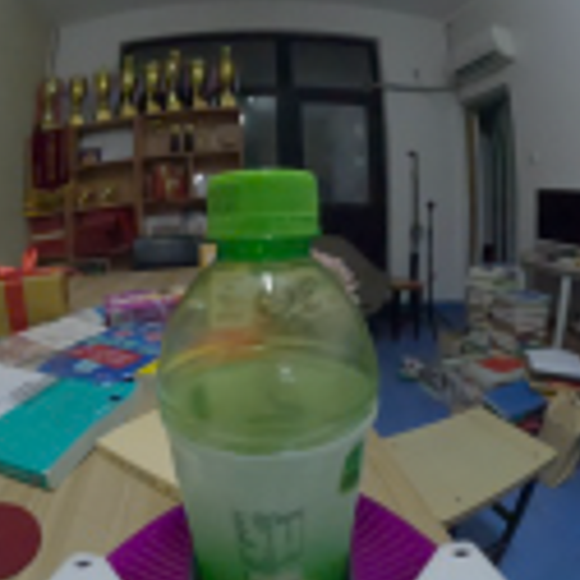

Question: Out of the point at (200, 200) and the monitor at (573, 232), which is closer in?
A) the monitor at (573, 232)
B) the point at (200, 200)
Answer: A)

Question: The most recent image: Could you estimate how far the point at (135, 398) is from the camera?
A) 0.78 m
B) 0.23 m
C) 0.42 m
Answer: C)

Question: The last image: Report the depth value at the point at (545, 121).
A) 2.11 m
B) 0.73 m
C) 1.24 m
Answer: A)

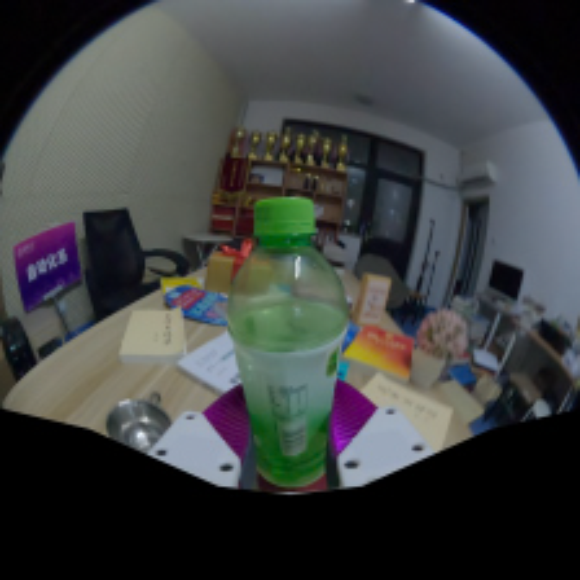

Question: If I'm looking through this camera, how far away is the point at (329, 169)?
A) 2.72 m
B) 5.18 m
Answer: A)

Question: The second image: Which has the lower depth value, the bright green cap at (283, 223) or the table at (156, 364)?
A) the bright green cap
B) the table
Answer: A)

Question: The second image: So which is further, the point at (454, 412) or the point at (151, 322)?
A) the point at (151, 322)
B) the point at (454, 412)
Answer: A)

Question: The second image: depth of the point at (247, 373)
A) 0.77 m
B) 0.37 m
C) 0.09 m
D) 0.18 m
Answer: C)

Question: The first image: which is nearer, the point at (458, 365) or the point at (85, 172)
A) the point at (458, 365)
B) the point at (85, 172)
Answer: A)

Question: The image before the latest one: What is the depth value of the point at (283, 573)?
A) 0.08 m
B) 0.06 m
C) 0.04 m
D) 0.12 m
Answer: A)

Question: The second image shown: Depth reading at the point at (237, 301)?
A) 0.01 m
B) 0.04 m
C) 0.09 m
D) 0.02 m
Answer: C)

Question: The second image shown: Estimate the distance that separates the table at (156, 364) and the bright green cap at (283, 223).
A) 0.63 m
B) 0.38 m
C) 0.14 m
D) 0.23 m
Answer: B)

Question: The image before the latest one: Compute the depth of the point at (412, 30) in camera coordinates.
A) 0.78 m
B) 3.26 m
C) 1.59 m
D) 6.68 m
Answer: B)

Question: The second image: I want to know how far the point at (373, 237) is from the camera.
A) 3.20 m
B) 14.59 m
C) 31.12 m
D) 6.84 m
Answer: A)

